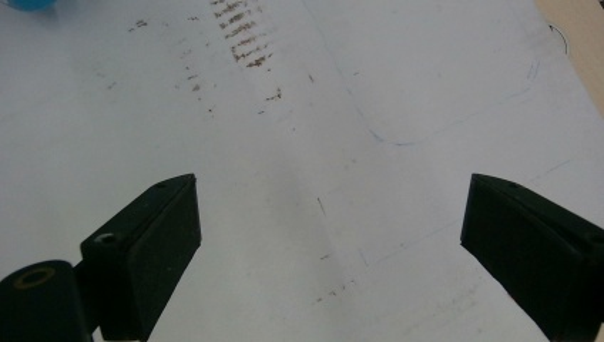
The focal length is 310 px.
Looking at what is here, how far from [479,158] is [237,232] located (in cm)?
20.9

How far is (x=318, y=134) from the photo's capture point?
254 millimetres

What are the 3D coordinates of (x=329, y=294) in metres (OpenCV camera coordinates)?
(0.022, 0.094, 0.235)

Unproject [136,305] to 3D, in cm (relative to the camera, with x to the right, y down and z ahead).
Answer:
(-3.4, 2.8, 6.3)

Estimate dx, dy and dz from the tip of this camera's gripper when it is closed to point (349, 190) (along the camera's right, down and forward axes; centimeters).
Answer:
(3.0, 0.9, 13.6)

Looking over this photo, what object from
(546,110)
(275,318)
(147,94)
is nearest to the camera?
(275,318)

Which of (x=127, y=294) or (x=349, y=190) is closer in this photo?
(x=127, y=294)

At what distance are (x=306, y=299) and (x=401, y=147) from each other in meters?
0.143

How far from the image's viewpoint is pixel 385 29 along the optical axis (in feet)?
0.899

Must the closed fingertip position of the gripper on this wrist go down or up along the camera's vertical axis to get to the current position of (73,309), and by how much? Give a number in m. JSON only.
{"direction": "down", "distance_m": 0.016}

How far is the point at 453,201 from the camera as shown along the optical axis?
0.831ft

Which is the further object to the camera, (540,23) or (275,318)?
(540,23)

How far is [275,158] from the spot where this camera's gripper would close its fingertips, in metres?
0.141

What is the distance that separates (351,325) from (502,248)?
0.181 m

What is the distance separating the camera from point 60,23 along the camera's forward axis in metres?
0.255

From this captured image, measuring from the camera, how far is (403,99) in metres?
0.264

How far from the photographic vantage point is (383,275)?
24.0 cm

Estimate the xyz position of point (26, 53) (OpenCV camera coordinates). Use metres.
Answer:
(-0.223, -0.095, 0.249)

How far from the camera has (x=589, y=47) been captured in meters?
0.299

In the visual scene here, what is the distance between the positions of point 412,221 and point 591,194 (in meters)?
0.160

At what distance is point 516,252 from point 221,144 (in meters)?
0.212

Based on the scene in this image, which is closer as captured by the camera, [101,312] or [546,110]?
[101,312]

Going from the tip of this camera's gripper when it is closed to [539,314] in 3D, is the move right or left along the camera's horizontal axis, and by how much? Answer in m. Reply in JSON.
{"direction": "right", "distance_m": 0.045}

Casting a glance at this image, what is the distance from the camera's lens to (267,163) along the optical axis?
0.813 ft

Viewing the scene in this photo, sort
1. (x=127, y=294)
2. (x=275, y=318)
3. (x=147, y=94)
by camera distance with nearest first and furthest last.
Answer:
(x=127, y=294)
(x=275, y=318)
(x=147, y=94)

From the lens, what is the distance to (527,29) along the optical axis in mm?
284

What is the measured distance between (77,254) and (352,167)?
21.9 centimetres
